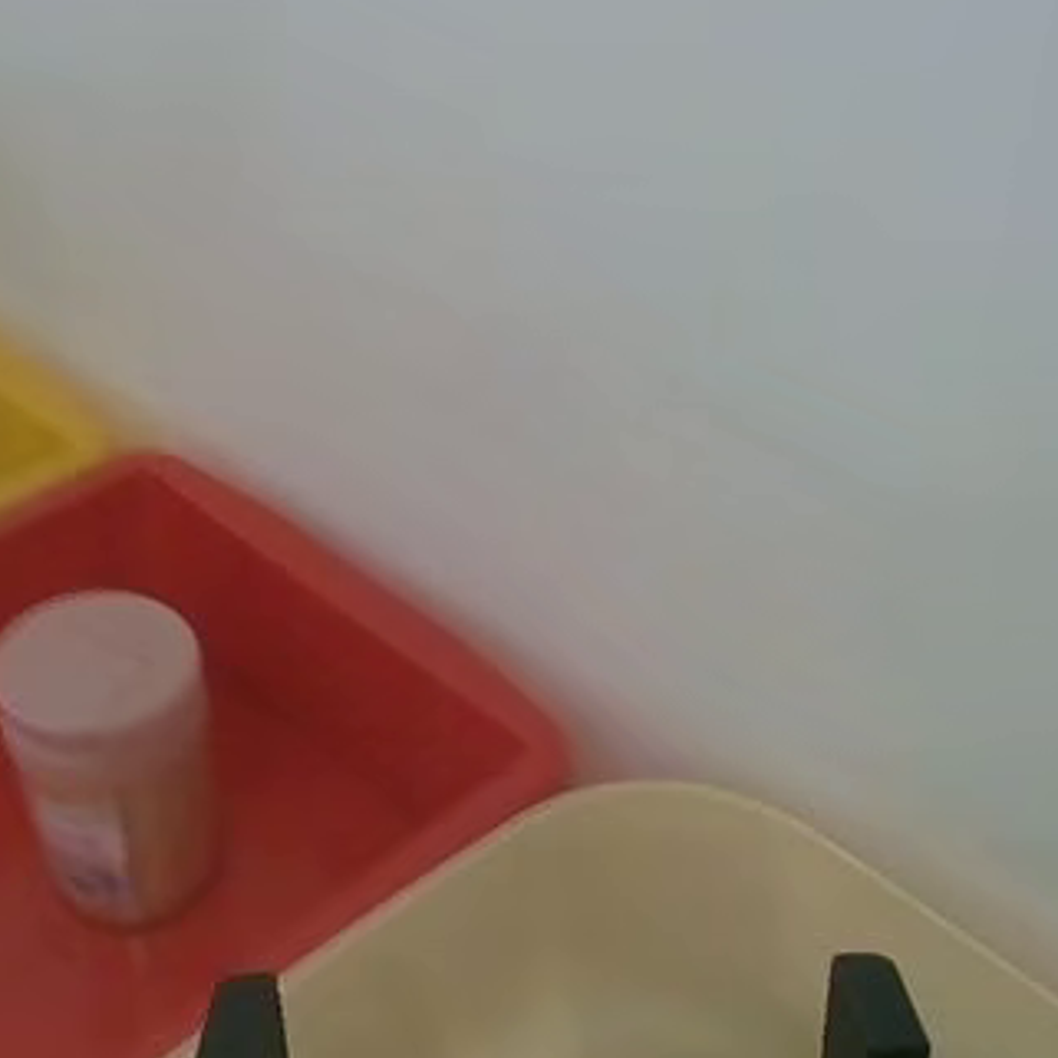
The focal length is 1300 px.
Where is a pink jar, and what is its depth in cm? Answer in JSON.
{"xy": [97, 670], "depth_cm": 30.6}
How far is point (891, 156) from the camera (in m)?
0.221
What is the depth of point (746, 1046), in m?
0.331
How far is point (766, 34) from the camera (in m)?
0.223
